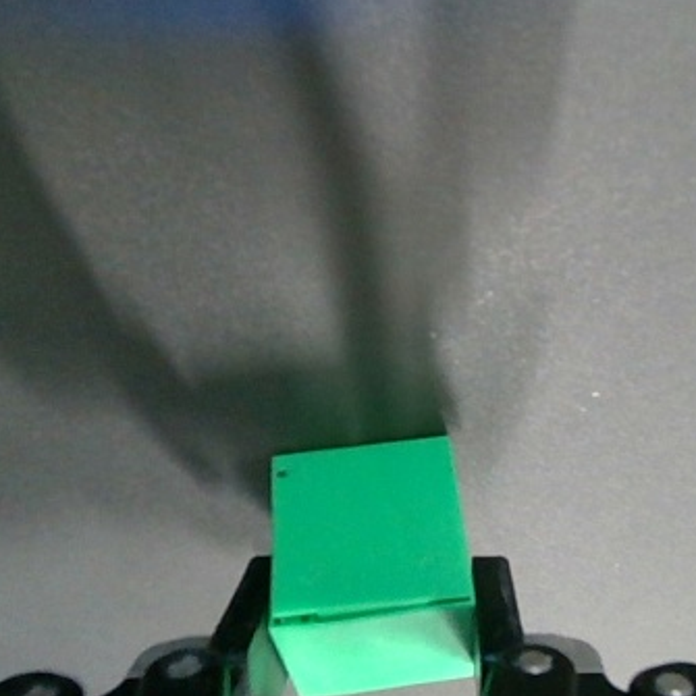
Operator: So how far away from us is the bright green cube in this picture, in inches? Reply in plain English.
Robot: The range from the camera to the bright green cube is 5.4 inches.
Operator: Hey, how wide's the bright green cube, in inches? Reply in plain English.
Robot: Edge to edge, the bright green cube spans 1.3 inches.
